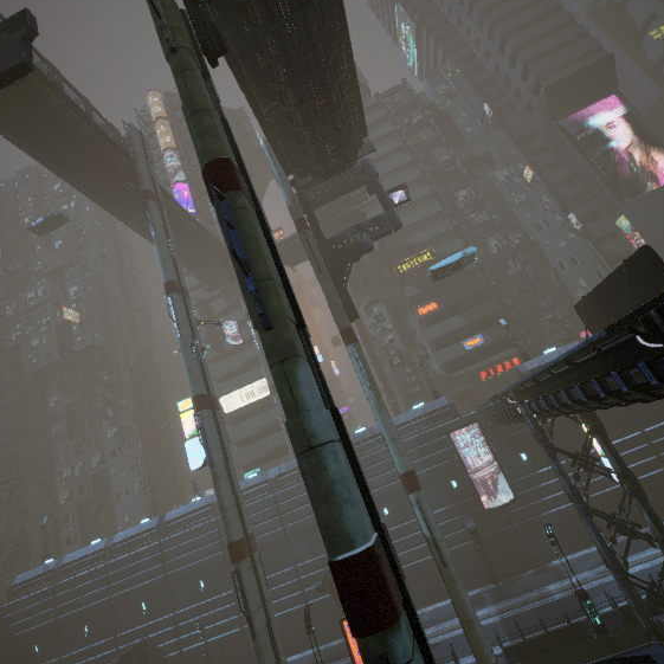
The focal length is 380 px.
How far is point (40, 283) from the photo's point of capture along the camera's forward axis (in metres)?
63.6

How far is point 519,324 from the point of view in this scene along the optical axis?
4411 cm

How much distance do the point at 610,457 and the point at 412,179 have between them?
41848 mm

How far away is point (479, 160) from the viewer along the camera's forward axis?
177ft

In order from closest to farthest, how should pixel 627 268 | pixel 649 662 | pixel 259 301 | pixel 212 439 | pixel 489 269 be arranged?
pixel 259 301
pixel 649 662
pixel 627 268
pixel 212 439
pixel 489 269

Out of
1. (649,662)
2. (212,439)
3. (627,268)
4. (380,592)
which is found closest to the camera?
(380,592)

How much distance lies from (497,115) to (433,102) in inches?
385

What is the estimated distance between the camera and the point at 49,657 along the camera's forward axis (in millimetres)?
35704

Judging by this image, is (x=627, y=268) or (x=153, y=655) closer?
(x=627, y=268)

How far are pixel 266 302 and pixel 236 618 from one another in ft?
118

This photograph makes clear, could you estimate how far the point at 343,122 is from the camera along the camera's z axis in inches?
821

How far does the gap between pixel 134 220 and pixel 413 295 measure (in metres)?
32.0

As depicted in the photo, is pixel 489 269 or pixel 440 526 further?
pixel 489 269

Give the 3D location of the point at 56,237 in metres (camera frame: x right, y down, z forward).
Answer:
(-49.62, -17.16, 67.77)

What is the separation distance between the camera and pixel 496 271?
4802 centimetres

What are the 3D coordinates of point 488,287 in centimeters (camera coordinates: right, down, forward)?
(1852, -540, 4476)

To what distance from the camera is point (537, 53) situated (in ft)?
163

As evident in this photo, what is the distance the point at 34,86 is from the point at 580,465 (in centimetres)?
3986

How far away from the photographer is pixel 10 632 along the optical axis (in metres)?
37.0

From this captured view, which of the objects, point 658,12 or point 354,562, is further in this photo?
point 658,12

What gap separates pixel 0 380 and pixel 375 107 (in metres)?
75.1

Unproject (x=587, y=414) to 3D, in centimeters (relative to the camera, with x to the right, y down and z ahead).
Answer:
(1277, 410, 1902)

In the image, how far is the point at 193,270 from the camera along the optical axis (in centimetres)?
4965
